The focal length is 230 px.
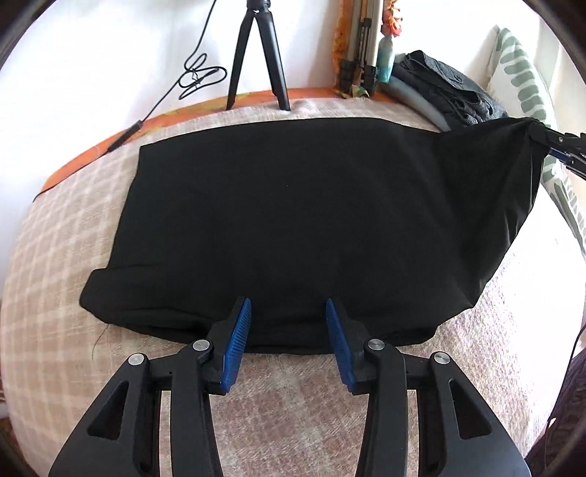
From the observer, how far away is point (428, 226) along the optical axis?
149 millimetres

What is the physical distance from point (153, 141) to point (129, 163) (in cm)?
4.6

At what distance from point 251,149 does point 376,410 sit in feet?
0.69

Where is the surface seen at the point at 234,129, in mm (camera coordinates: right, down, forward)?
(-59, -123, 217)

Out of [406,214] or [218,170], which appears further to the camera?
[218,170]

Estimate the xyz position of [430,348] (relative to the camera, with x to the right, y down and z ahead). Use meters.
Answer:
(0.092, 0.069, 0.114)

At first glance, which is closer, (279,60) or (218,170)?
(218,170)

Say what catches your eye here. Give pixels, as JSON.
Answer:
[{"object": "checked beige bed cover", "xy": [73, 264]}]

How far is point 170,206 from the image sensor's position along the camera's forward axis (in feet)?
0.53

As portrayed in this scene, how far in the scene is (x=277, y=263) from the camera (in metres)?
0.14

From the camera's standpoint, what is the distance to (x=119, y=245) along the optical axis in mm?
144

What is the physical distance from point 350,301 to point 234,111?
28.5 centimetres

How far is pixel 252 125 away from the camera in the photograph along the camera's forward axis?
8.68 inches

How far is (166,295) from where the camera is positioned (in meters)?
0.12

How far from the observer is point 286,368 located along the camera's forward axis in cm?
11.0

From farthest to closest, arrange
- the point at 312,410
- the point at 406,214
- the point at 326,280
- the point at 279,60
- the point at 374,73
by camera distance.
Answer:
the point at 374,73, the point at 279,60, the point at 406,214, the point at 326,280, the point at 312,410

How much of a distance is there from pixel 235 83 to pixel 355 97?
198 millimetres

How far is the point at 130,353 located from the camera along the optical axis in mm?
106
